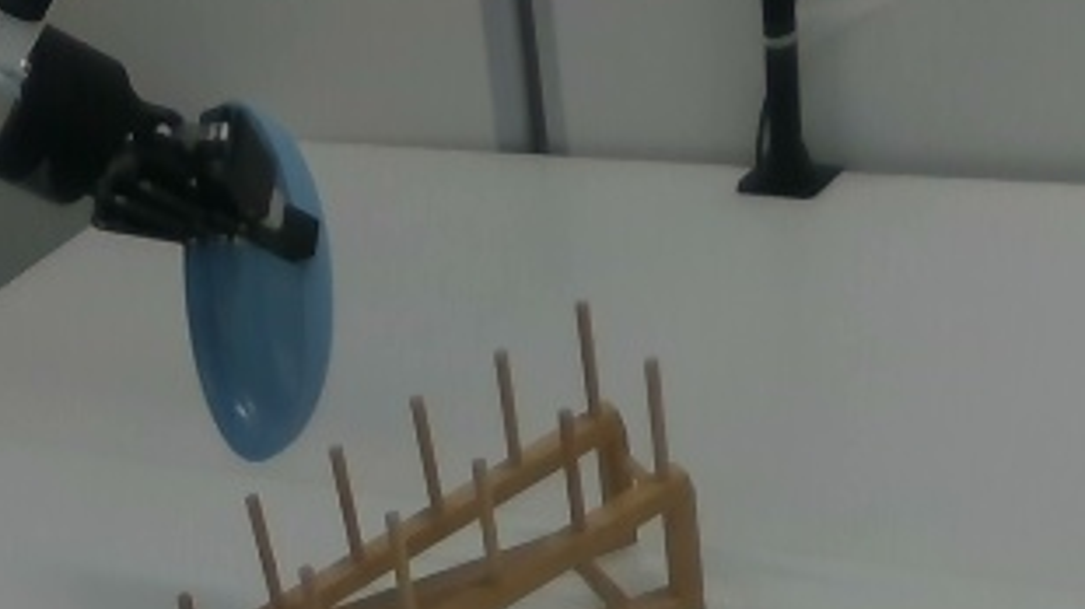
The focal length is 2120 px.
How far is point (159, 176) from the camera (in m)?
1.02
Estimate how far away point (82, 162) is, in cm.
98.6
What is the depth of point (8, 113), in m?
0.97
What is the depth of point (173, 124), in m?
1.00
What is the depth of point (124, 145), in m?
1.00
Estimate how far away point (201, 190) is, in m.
1.04
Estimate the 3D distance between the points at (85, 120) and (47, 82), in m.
0.03
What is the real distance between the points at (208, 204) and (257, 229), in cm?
3.7
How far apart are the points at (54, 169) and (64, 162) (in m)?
0.007
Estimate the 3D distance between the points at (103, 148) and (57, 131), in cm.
2.3
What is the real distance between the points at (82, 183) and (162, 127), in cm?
4.7
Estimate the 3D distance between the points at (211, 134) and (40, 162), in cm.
8.0
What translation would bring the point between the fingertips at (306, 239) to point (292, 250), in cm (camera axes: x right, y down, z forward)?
-0.7, 0.6, -0.2
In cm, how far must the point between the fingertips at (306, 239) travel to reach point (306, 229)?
2.0
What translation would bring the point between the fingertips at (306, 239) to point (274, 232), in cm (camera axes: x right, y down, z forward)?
-1.4, 0.1, -2.4
